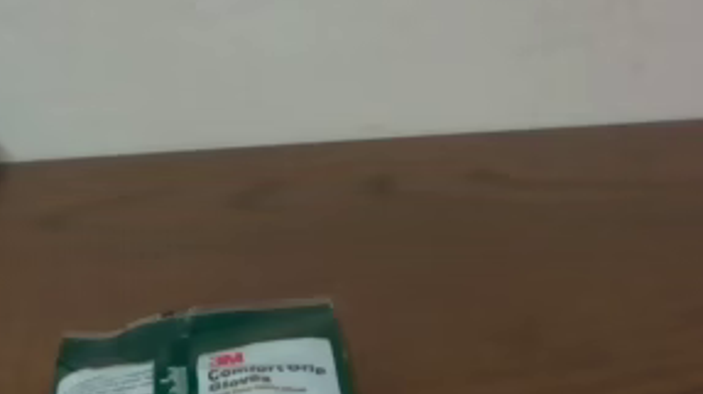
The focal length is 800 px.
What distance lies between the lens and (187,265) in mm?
464

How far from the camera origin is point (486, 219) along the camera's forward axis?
1.713ft

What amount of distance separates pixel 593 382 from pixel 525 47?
0.303m

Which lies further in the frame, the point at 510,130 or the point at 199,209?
the point at 510,130

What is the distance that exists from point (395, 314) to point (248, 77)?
0.246m

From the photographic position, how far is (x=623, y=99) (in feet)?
2.137

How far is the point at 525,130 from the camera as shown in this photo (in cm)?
64.9

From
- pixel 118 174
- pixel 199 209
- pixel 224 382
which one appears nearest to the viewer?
pixel 224 382

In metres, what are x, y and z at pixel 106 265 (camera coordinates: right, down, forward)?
(-0.147, 0.041, 0.462)

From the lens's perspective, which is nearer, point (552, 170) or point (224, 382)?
point (224, 382)

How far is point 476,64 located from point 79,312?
0.348 meters

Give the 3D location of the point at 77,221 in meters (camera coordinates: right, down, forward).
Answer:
(-0.183, 0.015, 0.509)

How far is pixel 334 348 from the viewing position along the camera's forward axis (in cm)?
35.5

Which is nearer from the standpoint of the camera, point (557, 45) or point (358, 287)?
point (358, 287)

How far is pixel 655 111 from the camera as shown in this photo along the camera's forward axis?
660 mm

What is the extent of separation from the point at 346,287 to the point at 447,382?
0.092 metres

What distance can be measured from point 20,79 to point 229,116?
15.8cm

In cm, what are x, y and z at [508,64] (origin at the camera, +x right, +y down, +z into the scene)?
(10.9, -9.5, 62.3)

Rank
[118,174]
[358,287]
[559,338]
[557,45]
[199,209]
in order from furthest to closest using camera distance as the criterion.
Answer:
[557,45] → [118,174] → [199,209] → [358,287] → [559,338]

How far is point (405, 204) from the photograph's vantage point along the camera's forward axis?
538mm

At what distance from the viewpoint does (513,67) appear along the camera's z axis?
0.624m

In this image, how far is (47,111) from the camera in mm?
579

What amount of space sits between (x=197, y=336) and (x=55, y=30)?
0.967 ft
